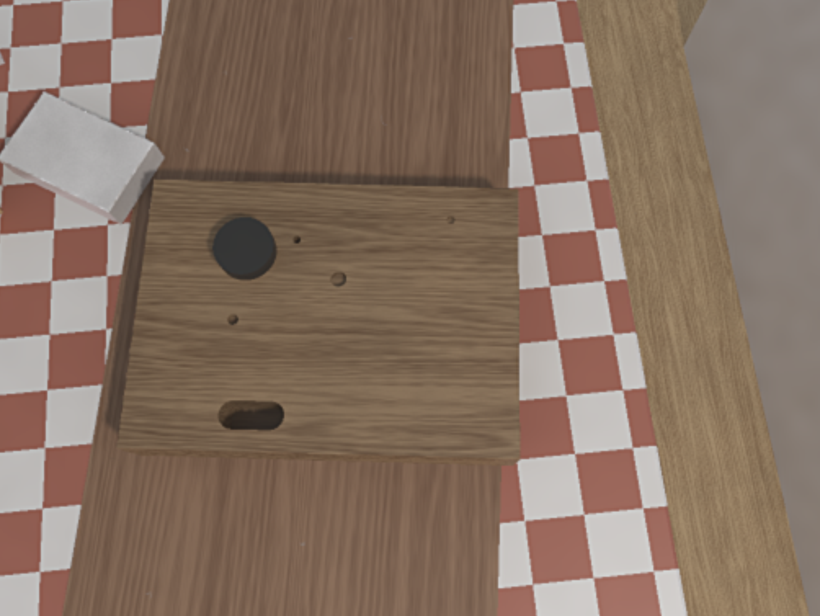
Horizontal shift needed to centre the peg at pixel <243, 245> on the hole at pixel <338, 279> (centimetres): 5.0
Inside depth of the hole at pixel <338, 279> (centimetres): 0.4
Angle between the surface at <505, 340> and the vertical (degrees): 90
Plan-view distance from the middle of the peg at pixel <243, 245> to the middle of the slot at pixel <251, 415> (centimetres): 8.4
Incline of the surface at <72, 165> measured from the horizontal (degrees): 0
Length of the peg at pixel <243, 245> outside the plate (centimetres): 1.0
